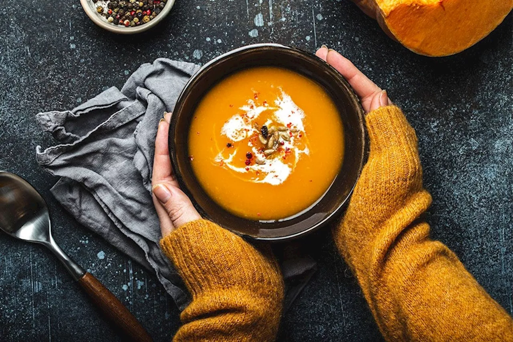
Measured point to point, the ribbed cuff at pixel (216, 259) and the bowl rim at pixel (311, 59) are 18.6cm apart.
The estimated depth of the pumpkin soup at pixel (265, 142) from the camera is 66.5cm.
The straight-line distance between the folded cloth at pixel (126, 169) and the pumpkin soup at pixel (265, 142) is 14.2cm.
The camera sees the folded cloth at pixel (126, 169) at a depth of 72.5cm.
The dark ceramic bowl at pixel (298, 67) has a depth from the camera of 67.6cm.
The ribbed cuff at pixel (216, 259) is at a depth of 67.4cm.
